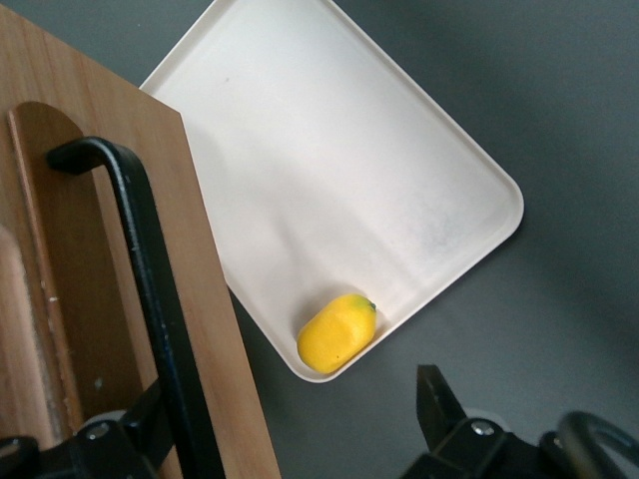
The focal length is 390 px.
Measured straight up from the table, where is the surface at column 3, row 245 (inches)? About 11.0 inches
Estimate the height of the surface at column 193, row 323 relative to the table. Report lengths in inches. About 8.1 inches
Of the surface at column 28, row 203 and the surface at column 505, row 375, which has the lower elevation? The surface at column 505, row 375
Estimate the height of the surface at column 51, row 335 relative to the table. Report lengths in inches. About 10.7 inches
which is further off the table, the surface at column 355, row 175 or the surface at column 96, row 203 The surface at column 96, row 203
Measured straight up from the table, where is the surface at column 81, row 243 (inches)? About 10.1 inches
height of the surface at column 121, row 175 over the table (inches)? About 10.5 inches
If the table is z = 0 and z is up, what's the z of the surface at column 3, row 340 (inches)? About 11.0 inches
